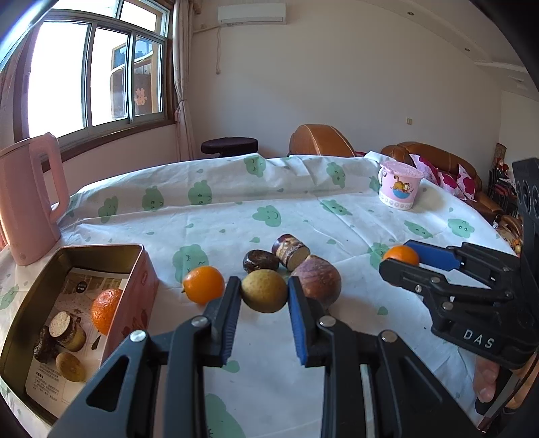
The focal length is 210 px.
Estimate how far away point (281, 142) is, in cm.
235.4
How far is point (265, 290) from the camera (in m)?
0.11
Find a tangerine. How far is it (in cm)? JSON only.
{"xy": [202, 283], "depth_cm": 17.4}
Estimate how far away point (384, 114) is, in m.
2.01
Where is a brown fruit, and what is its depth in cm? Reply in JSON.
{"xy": [319, 277], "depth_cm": 15.8}
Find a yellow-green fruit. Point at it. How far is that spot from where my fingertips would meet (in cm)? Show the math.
Where the fingertips would meet: pixel (263, 284), depth ≈ 13.1 cm
Yellow-green fruit: pixel (264, 292), depth ≈ 10.6 cm
Ahead = object depth - fingertip depth = 10.6 - 13.1 = -2.5 cm
Right of the fingertips ≈ 0.1 cm
Down from the fingertips ≈ -0.2 cm
Straight-line distance = √(ahead² + right² + down²) = √((-2.5)² + 0.1² + (-0.2)²) = 2.5 cm
